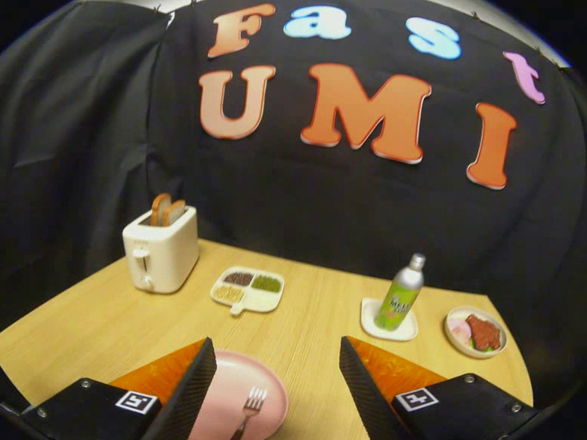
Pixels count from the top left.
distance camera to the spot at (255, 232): 87.7 cm
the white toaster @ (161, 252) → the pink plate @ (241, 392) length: 35.1 cm
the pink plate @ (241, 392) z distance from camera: 27.5 cm
